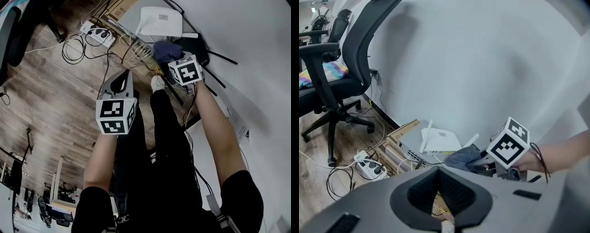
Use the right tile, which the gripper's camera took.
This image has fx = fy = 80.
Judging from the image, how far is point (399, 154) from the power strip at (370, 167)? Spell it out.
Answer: nineteen centimetres
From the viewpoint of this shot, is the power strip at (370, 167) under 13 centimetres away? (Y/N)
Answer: N
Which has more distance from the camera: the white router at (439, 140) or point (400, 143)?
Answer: the white router at (439, 140)
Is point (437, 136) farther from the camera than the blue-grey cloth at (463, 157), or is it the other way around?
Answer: point (437, 136)
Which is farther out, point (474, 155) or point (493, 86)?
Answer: point (493, 86)
